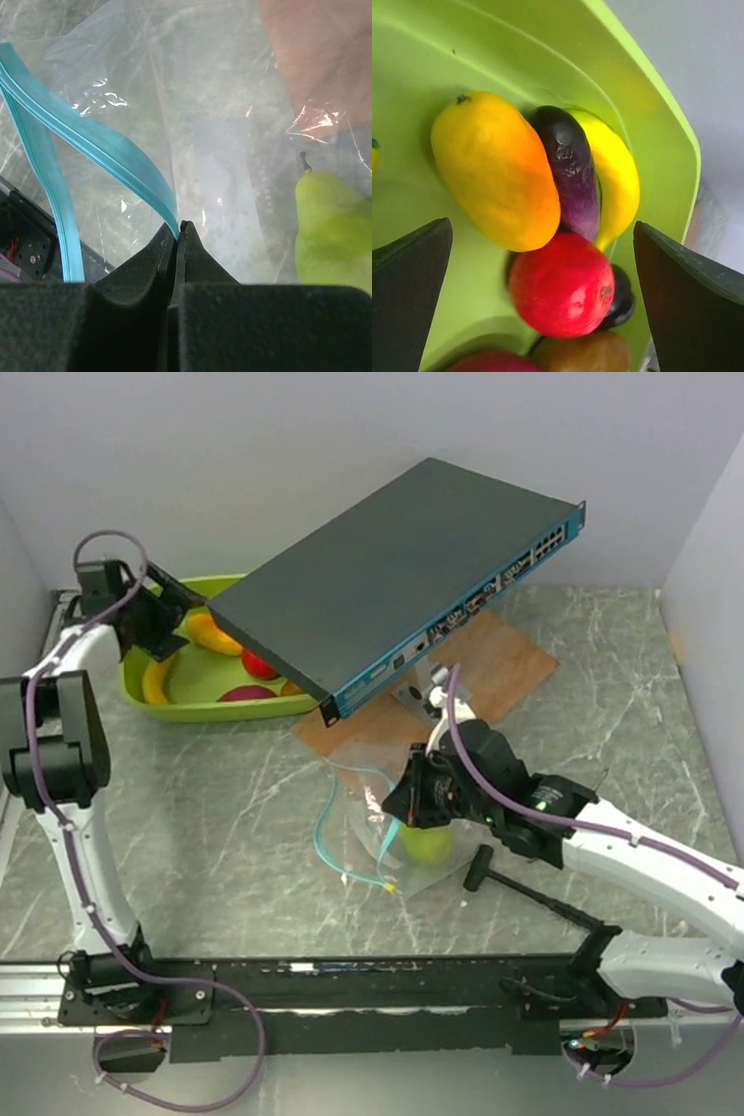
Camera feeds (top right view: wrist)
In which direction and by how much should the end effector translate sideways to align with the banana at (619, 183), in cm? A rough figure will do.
6cm to the right to line up with the banana at (619, 183).
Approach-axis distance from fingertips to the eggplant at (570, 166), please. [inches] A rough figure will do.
The eggplant at (570, 166) is 3in ahead.
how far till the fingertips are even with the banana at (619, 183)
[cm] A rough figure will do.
Still 10cm.
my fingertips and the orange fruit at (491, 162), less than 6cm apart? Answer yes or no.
Yes.
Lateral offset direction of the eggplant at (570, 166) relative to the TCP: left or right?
Pretty sure it's right.
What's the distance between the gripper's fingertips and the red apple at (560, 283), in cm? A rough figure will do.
The red apple at (560, 283) is 9cm away.
